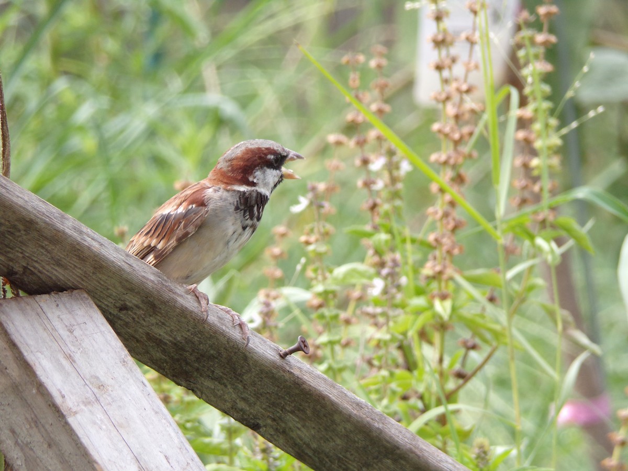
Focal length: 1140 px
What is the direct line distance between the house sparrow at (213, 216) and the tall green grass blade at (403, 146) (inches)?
About 3.6 in apart.
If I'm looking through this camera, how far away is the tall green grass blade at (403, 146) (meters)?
The tall green grass blade at (403, 146) sits about 0.427 m away.
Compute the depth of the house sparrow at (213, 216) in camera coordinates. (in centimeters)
It's roughly 47.3 cm from the lens.
